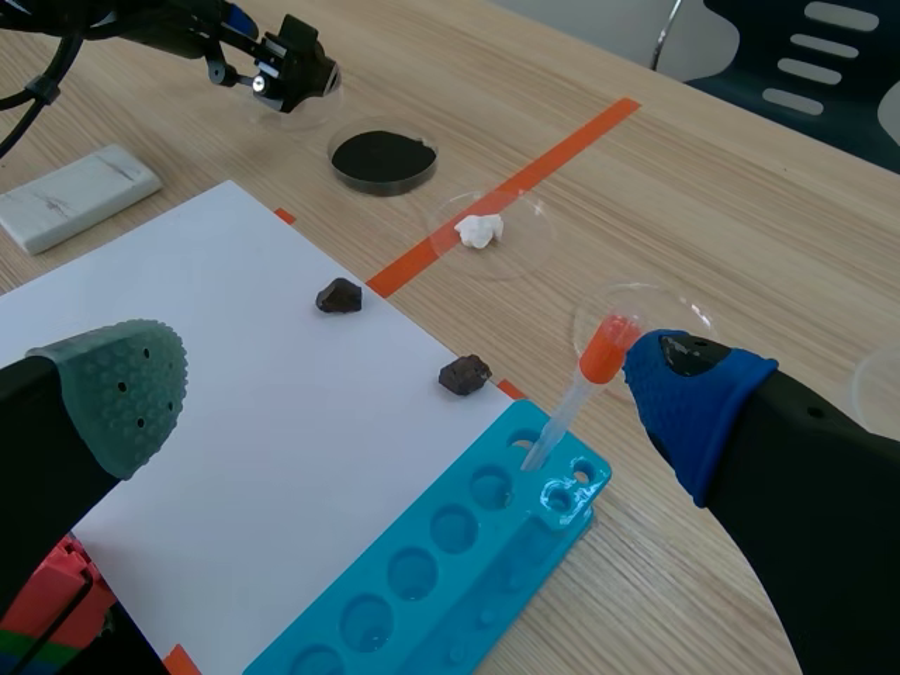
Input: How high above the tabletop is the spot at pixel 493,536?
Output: 2.8 inches
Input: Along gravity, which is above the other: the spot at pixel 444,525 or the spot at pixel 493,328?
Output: the spot at pixel 444,525
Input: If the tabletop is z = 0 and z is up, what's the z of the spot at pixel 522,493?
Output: 2.8 inches
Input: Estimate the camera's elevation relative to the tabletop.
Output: 11.1 inches
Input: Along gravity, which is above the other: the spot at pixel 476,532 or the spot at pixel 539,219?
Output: the spot at pixel 476,532
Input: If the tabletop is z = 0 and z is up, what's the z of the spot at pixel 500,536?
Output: 2.8 inches
